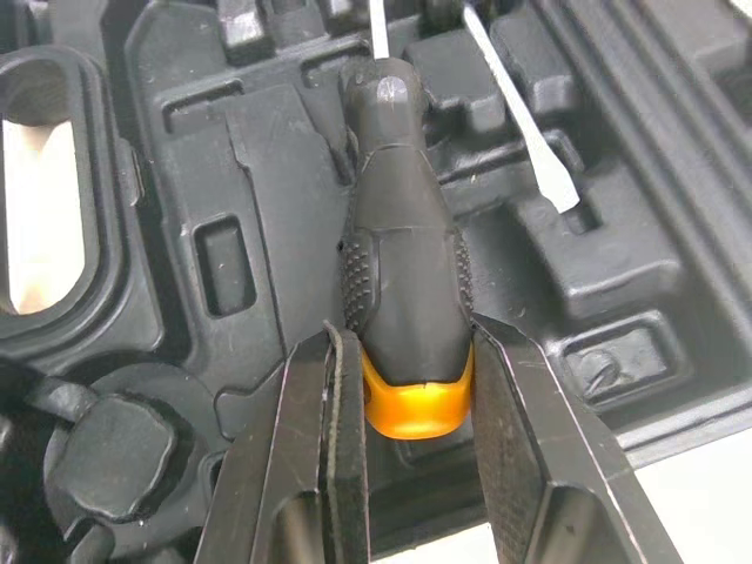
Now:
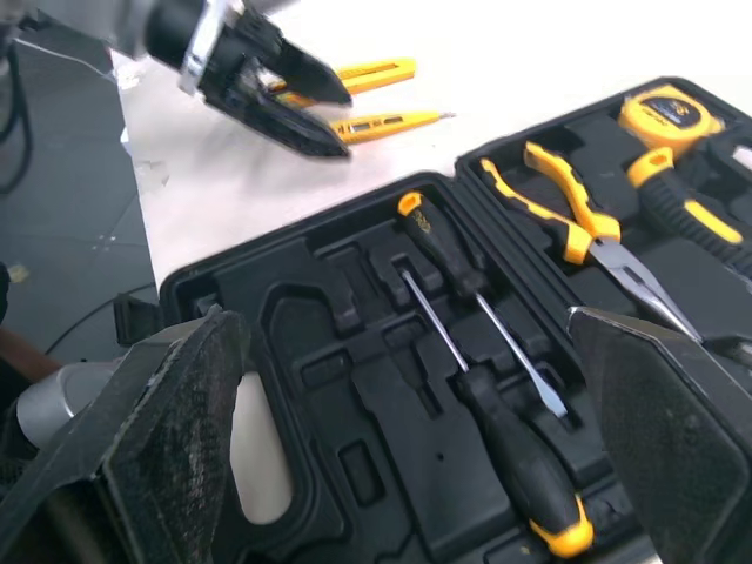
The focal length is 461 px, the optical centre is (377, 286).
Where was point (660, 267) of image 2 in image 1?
out of view
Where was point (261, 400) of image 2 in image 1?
[77, 134]
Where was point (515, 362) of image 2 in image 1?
[505, 117]
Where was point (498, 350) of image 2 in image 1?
[481, 94]
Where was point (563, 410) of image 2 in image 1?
[573, 201]
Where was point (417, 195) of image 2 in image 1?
out of view
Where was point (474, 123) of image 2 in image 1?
out of view
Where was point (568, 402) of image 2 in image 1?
[583, 189]
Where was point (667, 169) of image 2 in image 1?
out of view
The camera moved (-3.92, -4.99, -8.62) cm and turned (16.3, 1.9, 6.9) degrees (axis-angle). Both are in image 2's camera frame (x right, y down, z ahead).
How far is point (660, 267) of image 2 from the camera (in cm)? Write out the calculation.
In image 1: out of view, so can't triangulate
Estimated depth ≈ 23.5 cm
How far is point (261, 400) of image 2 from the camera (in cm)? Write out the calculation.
In image 1: (77, 134)
Lens distortion: small
Corrected for the turn = (77, 134) rotated by (-16.3, -1.9, -6.9) degrees = (59, 305)
Parallax in x = 59 - 261 = -202 px
Pixels from centre = 59 - 377 = -318 px
Depth = (focal length × move right - pixels from centre × move ahead) / parallax = (461 × (-3.92) - (-318) × (-8.62)) / (-202) = (-1807.12 - 2741.16) / (-202) = -4548.28 / (-202) = 22.5 cm
